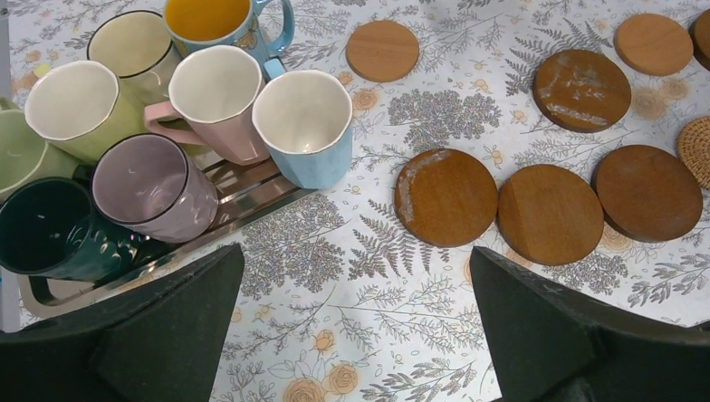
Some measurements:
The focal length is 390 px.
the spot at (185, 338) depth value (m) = 0.101
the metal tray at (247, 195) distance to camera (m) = 0.430
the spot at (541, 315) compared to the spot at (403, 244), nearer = spot at (541, 315)
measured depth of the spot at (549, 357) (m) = 0.087
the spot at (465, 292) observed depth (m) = 0.388
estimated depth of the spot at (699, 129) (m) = 0.431
